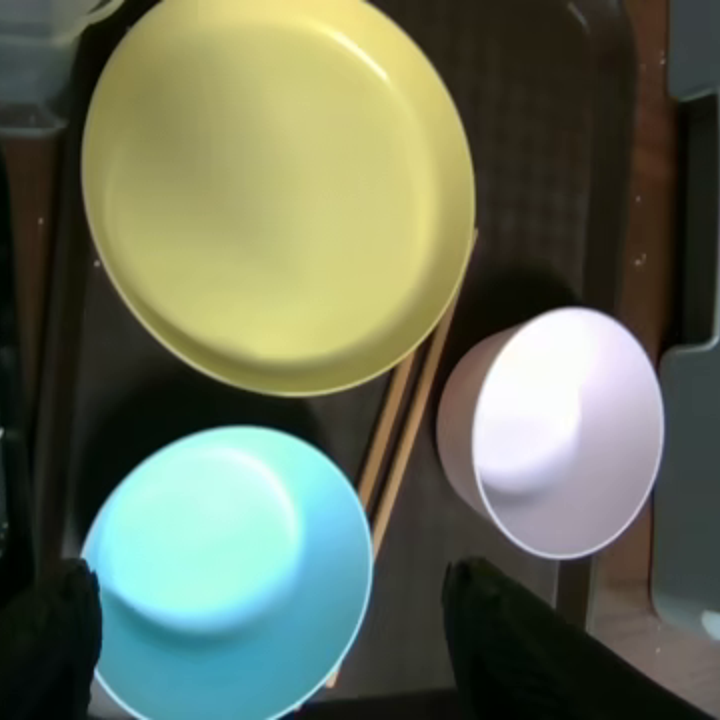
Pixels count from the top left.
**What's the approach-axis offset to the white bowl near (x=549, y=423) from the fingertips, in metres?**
around 0.239 m

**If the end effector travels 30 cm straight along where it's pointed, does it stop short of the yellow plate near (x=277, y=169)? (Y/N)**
N

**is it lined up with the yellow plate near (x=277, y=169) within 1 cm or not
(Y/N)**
N

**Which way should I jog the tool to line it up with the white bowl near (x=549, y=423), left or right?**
right

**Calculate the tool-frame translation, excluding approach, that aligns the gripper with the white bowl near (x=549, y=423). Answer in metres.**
right 0.157 m, then down 0.118 m

